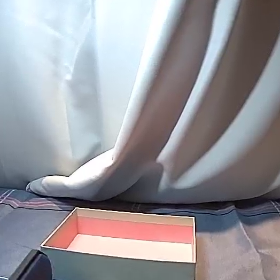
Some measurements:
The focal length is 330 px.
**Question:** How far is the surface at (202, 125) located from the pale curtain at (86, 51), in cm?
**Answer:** About 26.6 cm.

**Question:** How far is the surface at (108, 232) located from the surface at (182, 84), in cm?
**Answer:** About 27.3 cm.

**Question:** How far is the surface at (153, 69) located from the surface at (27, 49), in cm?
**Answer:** About 27.7 cm.

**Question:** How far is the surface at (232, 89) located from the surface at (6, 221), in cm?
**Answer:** About 48.9 cm.

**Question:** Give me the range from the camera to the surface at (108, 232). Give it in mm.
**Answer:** Somewhere near 532 mm.

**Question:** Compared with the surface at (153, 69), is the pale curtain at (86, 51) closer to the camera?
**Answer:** No

